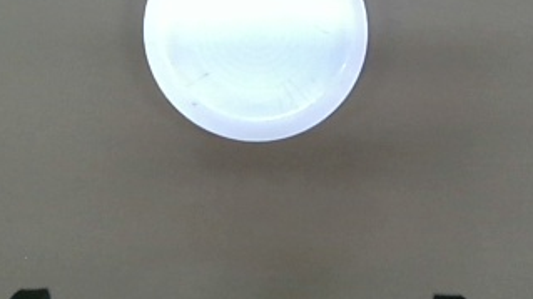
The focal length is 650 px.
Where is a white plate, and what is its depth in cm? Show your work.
Location: (254, 12)
Edges: (144, 30), (366, 30)
Apparent size = 366 − 144 = 222 px
Real size ≈ 18.4 cm
Depth = focal length × real size ÷ apparent size = 650 × 18.4 ÷ 222 = 53.9 cm
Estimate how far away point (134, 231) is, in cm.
59.2
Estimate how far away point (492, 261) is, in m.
0.598
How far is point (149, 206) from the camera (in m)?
0.587
